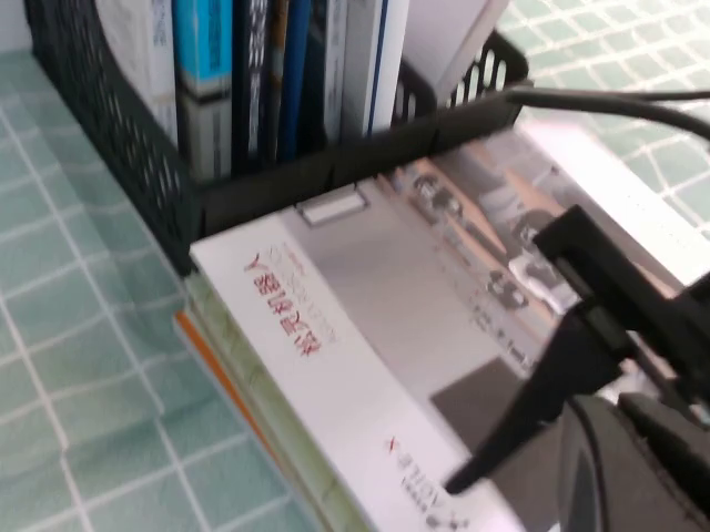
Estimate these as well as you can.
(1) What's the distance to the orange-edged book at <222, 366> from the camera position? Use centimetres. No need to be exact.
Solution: 37 cm, roughly.
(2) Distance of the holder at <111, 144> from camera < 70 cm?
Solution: Yep.
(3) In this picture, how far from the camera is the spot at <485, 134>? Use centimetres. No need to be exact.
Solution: About 47 cm.
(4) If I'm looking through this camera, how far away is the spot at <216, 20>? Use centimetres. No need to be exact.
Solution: The camera is 32 cm from the spot at <216, 20>.
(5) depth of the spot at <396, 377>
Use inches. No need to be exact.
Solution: 13 in or so.
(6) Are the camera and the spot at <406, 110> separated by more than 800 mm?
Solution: Nope.
